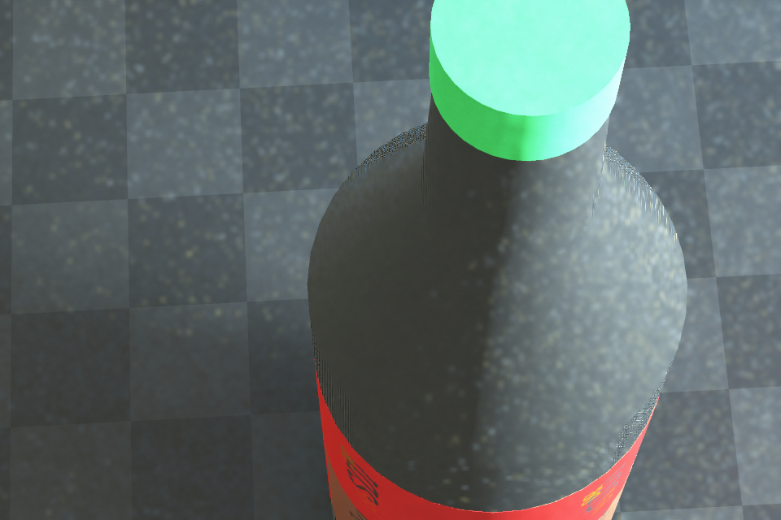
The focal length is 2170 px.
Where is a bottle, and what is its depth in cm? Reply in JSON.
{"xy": [496, 283], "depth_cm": 38.3}
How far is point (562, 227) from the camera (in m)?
0.369
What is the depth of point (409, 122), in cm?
65.0
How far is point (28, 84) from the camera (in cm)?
65.5
